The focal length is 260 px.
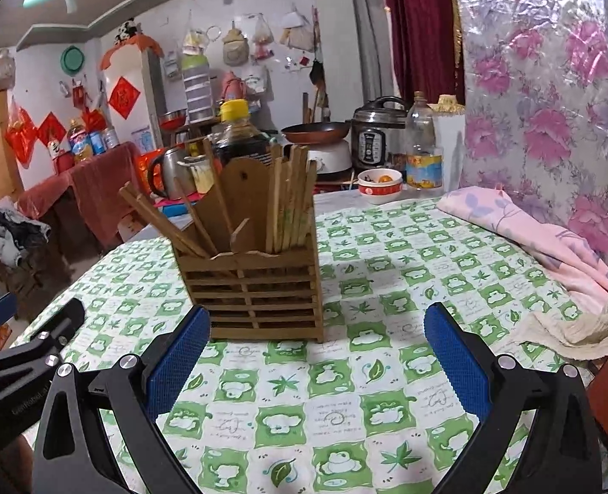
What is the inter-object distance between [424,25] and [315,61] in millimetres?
1561

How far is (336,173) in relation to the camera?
869 mm

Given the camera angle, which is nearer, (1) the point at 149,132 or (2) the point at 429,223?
(2) the point at 429,223

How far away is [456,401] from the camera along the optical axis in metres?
0.173

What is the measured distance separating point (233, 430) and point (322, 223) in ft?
1.479

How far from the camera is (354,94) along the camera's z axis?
189.9cm

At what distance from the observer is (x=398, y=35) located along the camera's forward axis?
2.385 feet

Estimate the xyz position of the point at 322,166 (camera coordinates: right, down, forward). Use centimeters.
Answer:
(5.9, -26.5, 84.2)

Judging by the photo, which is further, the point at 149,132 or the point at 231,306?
the point at 149,132

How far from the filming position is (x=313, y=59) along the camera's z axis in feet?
6.176

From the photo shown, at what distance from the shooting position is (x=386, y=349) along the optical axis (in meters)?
0.248

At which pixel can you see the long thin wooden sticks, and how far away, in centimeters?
[289,202], 18.6 centimeters

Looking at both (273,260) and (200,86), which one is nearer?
(273,260)

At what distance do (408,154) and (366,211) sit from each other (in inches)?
8.88

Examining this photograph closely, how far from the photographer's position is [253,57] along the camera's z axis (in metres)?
1.872

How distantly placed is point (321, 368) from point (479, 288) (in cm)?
23.4

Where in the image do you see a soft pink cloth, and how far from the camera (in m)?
(539, 236), 0.309 m

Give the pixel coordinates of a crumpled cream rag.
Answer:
(594, 326)

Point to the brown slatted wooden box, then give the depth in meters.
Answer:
(255, 296), 0.257 meters

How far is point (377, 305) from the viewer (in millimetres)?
313

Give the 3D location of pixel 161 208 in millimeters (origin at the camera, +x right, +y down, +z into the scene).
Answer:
(-618, -157, 1008)
